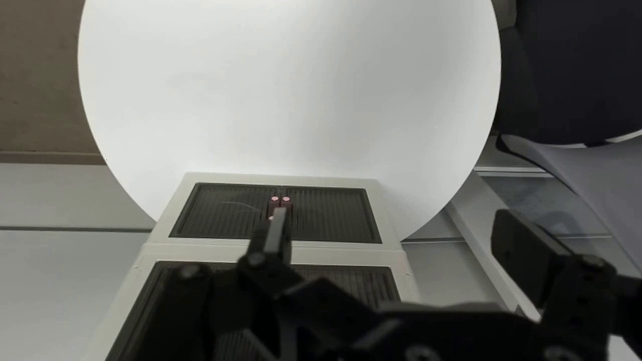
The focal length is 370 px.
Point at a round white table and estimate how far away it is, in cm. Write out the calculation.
Position in the image: (291, 100)
Edges: (87, 119), (492, 119)
Size in the image = 492 - 87 = 405 px
True size ≈ 90.7 cm
Depth = focal length * true size / size in the image = 370 * 90.7 / 405 = 82.9 cm
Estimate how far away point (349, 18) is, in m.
0.728
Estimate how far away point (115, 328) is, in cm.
50.8
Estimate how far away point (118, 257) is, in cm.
104.7
